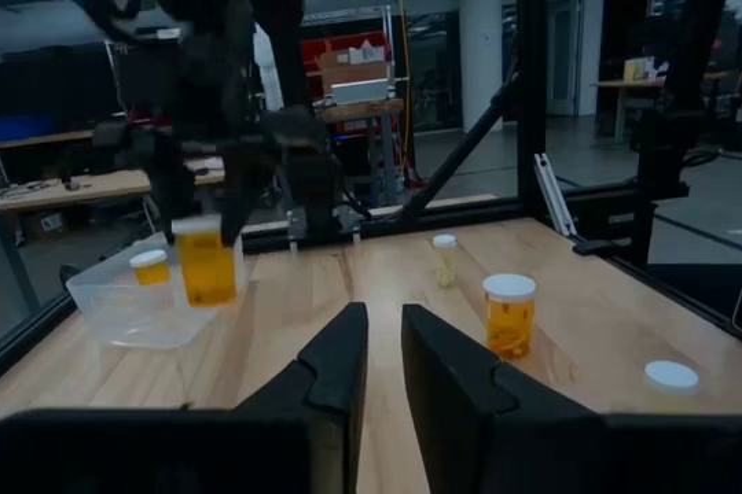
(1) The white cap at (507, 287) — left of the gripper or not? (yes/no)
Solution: no
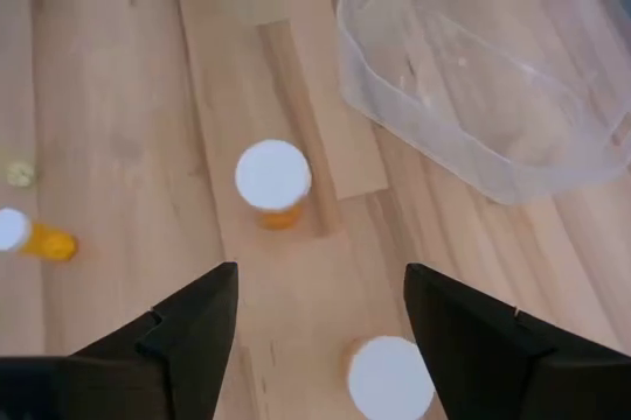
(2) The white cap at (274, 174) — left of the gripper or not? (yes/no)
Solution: yes
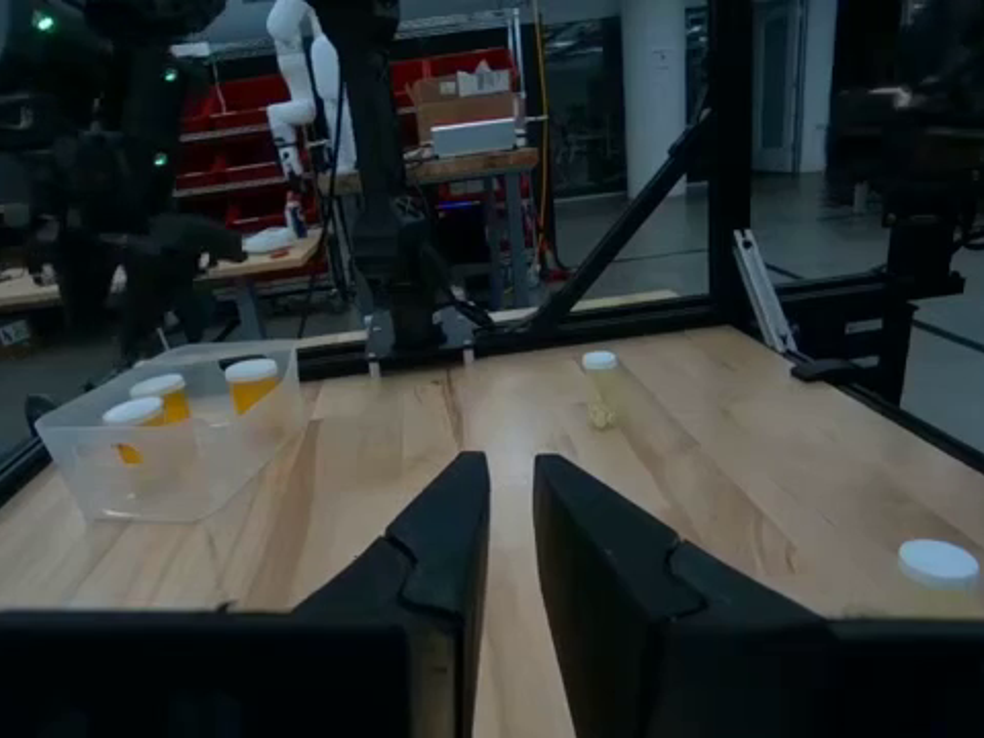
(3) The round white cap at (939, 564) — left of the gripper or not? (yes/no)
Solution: no
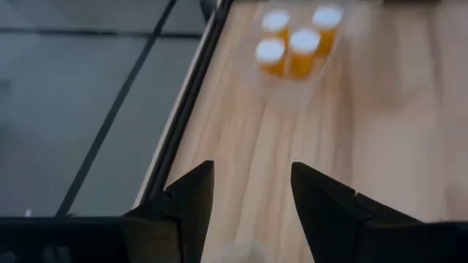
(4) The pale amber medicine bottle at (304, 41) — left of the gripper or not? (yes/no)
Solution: no
